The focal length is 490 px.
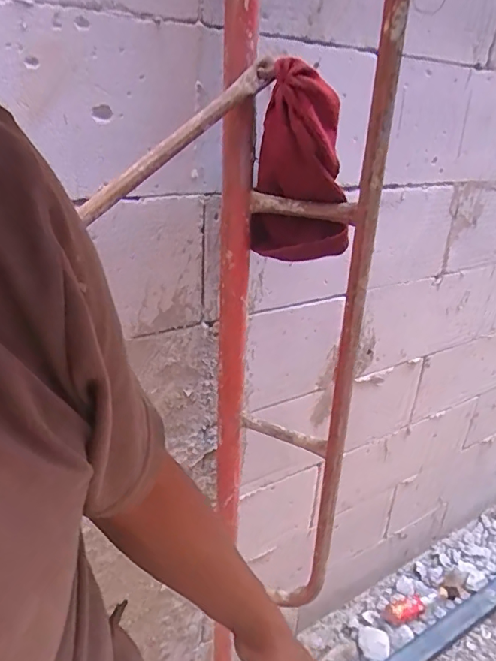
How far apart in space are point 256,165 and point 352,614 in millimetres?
1270

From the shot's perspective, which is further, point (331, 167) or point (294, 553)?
point (294, 553)

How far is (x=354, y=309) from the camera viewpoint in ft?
2.056

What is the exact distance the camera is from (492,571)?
1468mm

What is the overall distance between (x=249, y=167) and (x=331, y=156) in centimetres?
12.1

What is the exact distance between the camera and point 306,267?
32.52 inches

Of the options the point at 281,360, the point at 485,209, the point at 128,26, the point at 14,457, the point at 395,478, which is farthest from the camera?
the point at 395,478

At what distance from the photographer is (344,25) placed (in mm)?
687

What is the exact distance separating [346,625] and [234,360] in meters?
1.012

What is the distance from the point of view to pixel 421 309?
104.3cm

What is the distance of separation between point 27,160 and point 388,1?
43.5 cm

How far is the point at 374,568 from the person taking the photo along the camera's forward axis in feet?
4.486

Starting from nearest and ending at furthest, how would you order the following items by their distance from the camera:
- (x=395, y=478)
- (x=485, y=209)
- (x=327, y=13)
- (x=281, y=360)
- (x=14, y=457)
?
1. (x=14, y=457)
2. (x=327, y=13)
3. (x=281, y=360)
4. (x=485, y=209)
5. (x=395, y=478)

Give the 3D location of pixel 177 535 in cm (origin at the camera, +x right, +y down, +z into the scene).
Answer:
(-5.9, 17.2, 41.1)

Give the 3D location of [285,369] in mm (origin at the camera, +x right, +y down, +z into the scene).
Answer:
(68, 72, 896)

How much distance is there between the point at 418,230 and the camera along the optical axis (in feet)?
3.097

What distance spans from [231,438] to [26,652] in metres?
0.608

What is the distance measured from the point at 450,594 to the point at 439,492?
0.950 ft

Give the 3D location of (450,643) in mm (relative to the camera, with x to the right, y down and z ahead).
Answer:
(534, 826, 1295)

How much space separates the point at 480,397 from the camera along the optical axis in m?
1.327

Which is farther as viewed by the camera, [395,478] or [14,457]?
[395,478]

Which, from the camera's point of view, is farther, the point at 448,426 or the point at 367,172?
the point at 448,426

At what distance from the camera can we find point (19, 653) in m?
0.180
